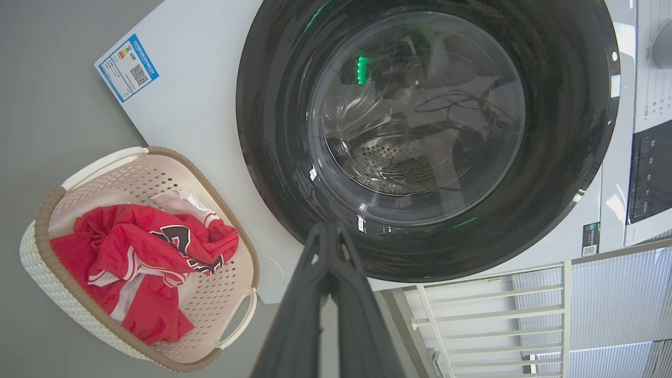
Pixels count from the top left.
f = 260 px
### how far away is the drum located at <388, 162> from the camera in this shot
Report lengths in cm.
Approximately 38.3cm

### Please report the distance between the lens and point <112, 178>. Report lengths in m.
Approximately 0.329m

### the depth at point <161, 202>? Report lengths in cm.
Approximately 39.0cm

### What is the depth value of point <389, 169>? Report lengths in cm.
Approximately 38.7cm

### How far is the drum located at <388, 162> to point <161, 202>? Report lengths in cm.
Approximately 35.1cm

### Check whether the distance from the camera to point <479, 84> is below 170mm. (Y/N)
N

